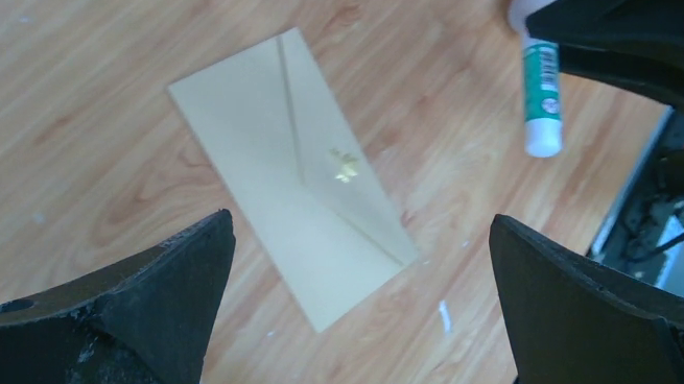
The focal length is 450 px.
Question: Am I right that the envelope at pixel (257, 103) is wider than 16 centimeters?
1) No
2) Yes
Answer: 1)

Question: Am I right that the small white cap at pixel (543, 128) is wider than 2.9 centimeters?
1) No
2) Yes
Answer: 1)

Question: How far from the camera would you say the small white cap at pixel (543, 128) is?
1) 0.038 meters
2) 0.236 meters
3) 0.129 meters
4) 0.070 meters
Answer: 2)

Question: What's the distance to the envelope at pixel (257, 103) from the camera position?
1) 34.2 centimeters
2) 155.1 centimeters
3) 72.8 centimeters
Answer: 1)

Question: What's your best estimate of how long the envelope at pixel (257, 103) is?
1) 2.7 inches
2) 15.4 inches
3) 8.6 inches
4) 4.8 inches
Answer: 3)

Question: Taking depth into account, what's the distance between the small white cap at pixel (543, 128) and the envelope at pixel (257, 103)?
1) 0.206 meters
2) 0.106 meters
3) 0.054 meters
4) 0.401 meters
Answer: 1)

